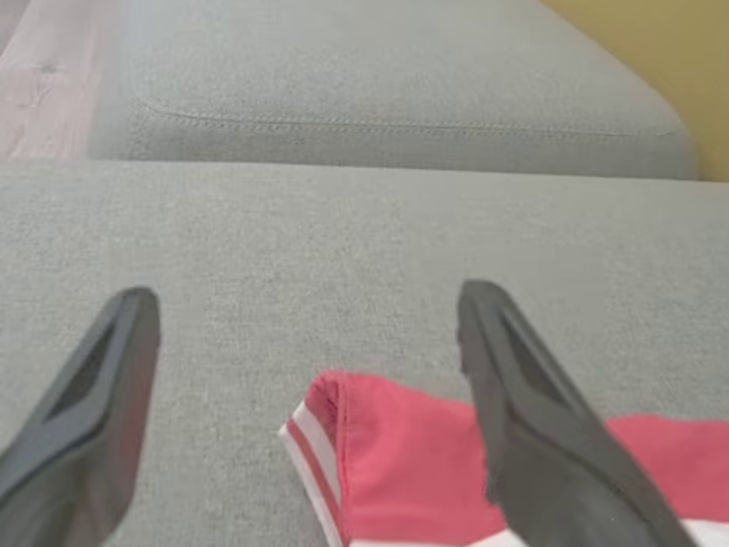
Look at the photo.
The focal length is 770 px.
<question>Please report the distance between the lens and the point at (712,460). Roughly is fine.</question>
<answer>The depth is 27 centimetres.</answer>
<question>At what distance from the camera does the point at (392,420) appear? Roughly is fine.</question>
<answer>I'd estimate 24 centimetres.</answer>
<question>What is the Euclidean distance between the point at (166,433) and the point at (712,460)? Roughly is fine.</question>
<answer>About 19 centimetres apart.</answer>
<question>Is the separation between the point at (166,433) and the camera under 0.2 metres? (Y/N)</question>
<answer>N</answer>
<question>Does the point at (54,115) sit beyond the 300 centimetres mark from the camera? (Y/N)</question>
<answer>N</answer>
